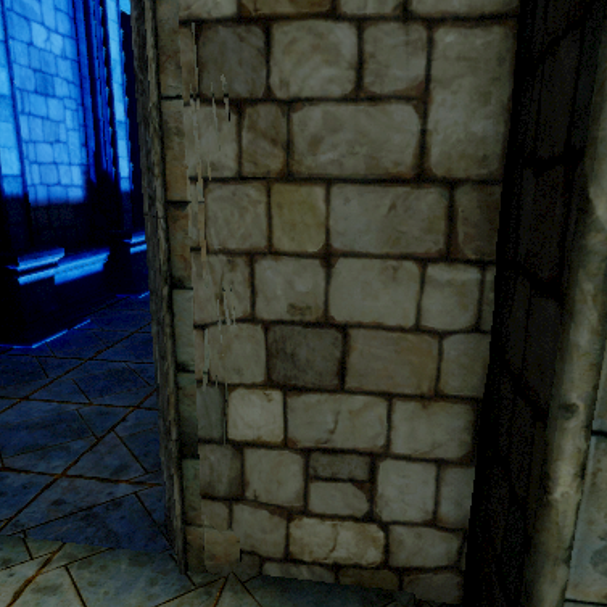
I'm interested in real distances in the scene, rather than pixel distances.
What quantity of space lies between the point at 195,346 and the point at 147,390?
3.12 meters

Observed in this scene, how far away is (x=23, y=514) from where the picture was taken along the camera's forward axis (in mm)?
3423

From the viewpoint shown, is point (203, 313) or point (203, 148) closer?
point (203, 148)

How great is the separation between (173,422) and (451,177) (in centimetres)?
184

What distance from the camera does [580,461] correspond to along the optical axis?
134cm

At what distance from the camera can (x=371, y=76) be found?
7.24 feet

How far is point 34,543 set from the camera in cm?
318

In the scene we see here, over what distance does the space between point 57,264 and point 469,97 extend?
22.6 feet

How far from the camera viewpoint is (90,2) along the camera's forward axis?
29.2 feet

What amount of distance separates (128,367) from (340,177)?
15.1ft

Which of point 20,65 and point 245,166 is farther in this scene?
point 20,65

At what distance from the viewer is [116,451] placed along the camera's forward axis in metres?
4.22

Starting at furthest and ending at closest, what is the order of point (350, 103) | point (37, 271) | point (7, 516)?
1. point (37, 271)
2. point (7, 516)
3. point (350, 103)

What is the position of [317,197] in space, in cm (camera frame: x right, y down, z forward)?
(7, -49, 236)

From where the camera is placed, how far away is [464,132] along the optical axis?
2.20m

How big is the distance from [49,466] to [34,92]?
627cm

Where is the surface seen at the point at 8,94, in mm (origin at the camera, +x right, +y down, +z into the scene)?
(-3862, -2745, 6850)

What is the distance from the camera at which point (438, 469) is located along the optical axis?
2574mm

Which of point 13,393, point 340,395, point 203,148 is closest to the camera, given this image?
point 203,148

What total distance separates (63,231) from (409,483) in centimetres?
791

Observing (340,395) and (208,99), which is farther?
(340,395)

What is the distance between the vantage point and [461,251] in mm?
2313

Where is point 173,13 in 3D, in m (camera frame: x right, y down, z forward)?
(-0.57, -1.27, 2.28)
